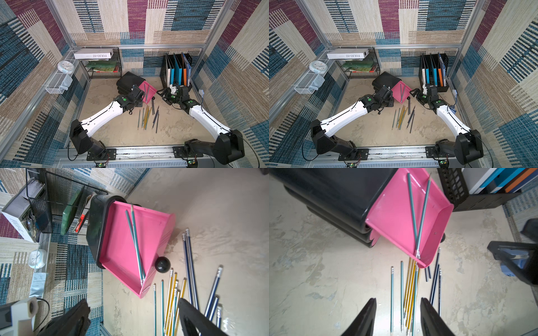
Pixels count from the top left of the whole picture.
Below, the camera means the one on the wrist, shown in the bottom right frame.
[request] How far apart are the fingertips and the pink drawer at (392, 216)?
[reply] 15 centimeters.
